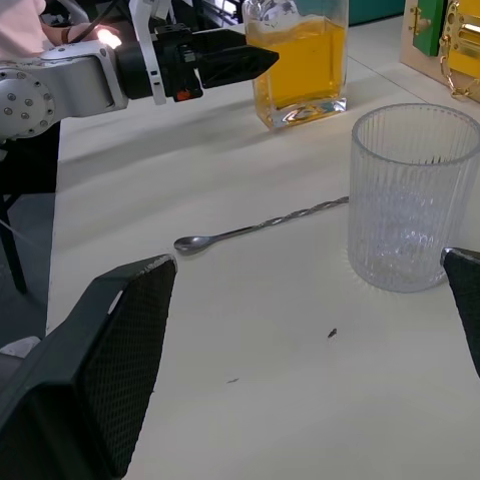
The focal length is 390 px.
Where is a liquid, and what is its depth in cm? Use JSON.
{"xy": [300, 89], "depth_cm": 39.3}
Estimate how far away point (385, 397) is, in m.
0.196
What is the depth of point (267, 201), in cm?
32.3
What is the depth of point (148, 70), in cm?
34.1
